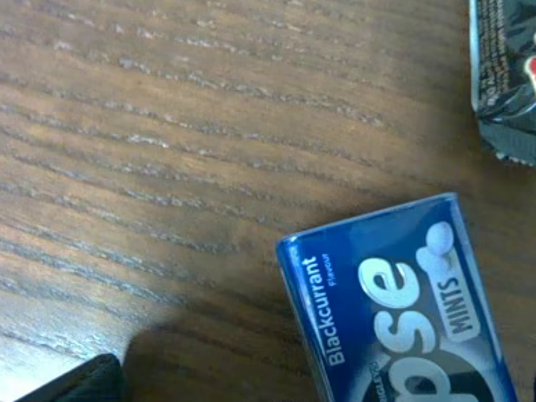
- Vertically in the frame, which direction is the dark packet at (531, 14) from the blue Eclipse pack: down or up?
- up
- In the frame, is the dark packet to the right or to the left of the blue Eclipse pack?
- right
